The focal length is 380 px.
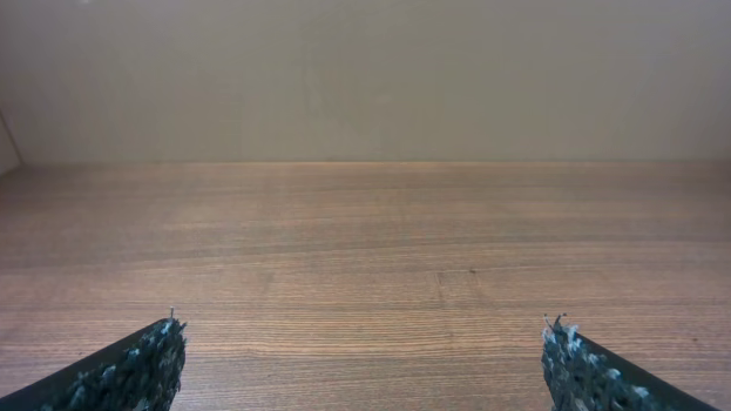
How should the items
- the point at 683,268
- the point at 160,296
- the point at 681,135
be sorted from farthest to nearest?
the point at 681,135, the point at 683,268, the point at 160,296

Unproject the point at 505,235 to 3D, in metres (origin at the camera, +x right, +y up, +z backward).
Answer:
(0.162, -0.035, -0.440)

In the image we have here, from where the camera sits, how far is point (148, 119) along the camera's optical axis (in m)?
0.596

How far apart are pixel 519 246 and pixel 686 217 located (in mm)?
246

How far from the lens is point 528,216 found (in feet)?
1.564

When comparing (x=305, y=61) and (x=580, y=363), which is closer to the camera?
(x=580, y=363)

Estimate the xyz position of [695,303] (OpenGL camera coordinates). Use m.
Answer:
(0.304, -0.090, -0.343)

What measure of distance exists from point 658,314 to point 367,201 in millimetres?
330

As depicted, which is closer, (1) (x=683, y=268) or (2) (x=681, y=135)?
(1) (x=683, y=268)

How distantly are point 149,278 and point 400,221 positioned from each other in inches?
10.93

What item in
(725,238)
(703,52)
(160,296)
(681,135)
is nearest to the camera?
(160,296)

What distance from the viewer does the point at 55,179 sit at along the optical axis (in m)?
0.573

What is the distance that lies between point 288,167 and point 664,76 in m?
0.595

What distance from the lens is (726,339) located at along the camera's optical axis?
12.08 inches

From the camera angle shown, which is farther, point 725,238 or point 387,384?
point 725,238

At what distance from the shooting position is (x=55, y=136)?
1.989 feet

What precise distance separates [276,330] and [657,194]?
0.548 meters

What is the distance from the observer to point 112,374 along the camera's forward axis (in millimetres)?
69

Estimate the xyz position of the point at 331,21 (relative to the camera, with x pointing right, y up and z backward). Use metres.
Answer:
(-0.047, 0.256, -0.532)

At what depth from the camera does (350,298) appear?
35.1 cm

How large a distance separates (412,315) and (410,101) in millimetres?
361

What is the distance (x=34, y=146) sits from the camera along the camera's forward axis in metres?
0.613

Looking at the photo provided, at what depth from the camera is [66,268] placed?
1.278 feet
